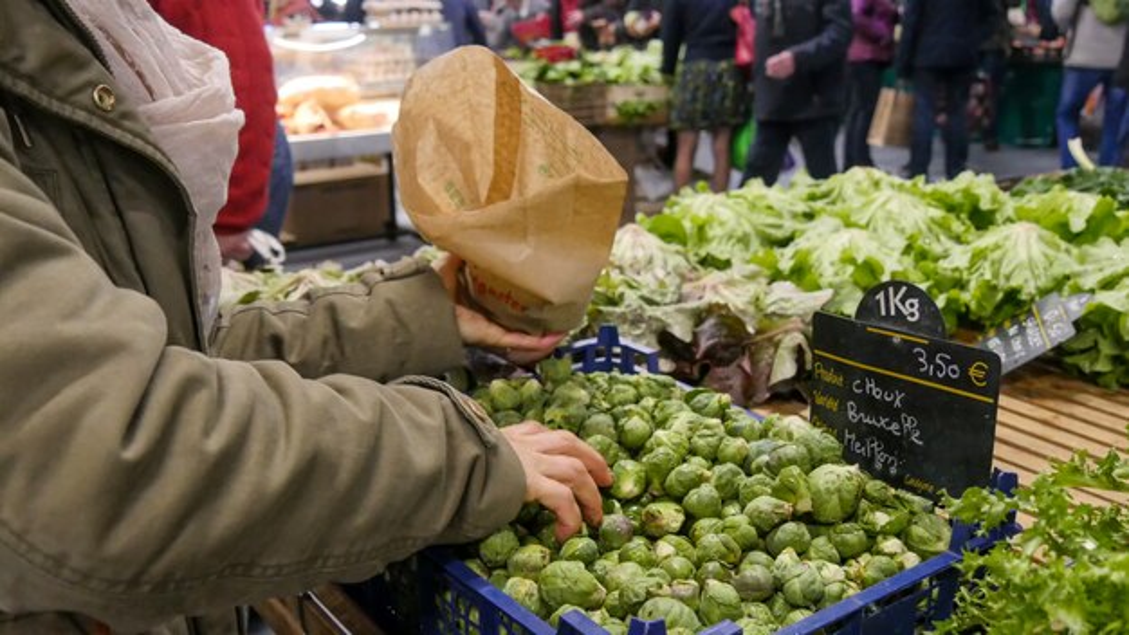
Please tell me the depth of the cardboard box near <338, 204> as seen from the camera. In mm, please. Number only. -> 4555
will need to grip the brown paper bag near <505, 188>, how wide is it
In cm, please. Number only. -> 17.3
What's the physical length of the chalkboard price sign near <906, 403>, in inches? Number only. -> 7.1
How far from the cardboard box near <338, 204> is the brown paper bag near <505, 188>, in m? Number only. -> 3.136
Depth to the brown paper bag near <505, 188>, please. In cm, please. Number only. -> 148.0
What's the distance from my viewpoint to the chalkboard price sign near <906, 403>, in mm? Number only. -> 1362
